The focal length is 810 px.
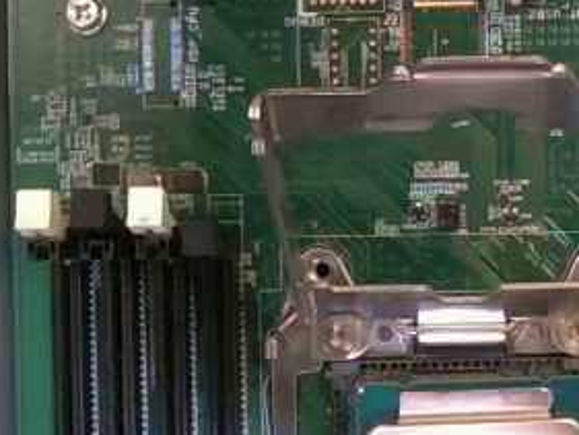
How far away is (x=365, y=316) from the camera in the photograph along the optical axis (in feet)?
0.521

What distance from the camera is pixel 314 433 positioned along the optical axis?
0.165 metres

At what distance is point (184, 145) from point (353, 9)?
4.4cm

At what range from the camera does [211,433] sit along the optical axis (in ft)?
0.549

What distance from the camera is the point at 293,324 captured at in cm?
16.3

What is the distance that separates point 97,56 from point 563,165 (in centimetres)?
9.7

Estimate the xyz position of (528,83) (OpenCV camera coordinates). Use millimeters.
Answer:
(30, -17, 98)

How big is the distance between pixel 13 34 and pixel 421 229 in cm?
9.2

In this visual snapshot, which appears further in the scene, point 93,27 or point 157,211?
point 93,27

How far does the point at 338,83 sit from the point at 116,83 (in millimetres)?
45

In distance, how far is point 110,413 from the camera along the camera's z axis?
6.66 inches

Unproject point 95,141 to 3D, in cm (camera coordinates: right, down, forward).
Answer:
(-3.9, -1.5, 17.3)

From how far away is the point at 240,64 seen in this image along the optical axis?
0.554 ft

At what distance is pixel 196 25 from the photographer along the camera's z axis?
0.170m

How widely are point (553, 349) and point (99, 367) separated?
0.091 meters

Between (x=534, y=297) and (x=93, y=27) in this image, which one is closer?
(x=534, y=297)

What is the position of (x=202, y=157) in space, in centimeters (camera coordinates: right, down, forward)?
(-1.7, -1.2, 17.0)

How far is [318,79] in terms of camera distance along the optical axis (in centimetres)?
16.6

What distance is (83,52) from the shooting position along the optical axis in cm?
17.4
